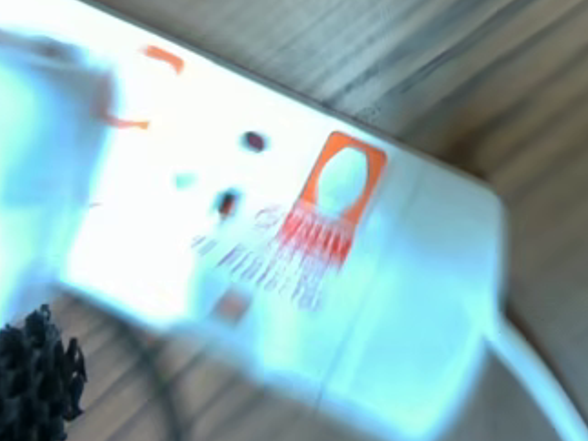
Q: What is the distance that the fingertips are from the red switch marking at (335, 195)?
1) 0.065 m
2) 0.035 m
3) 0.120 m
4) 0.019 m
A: 1)
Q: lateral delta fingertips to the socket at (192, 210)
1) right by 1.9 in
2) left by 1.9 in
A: 2)
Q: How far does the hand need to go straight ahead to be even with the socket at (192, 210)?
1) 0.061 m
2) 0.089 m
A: 1)
